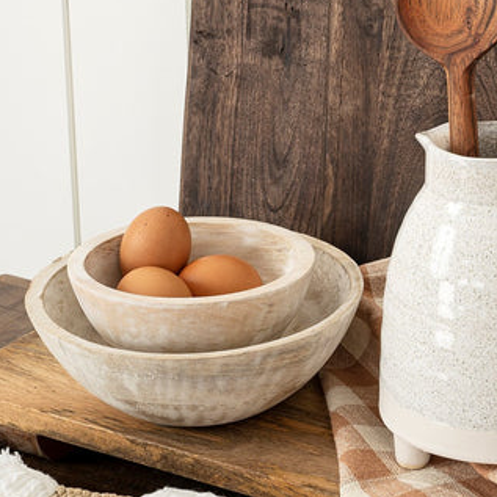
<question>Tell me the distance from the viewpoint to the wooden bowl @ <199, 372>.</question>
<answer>The camera is separated from the wooden bowl @ <199, 372> by 103.0 centimetres.</answer>
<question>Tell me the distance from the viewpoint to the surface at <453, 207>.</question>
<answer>The camera is separated from the surface at <453, 207> by 98.7 centimetres.</answer>
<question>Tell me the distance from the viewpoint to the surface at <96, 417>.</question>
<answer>The camera is separated from the surface at <96, 417> by 108.9 centimetres.</answer>
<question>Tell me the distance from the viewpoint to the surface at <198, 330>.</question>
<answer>The camera is separated from the surface at <198, 330> by 104.1 centimetres.</answer>
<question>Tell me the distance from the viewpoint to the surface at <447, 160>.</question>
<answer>The camera is separated from the surface at <447, 160> by 98.9 centimetres.</answer>
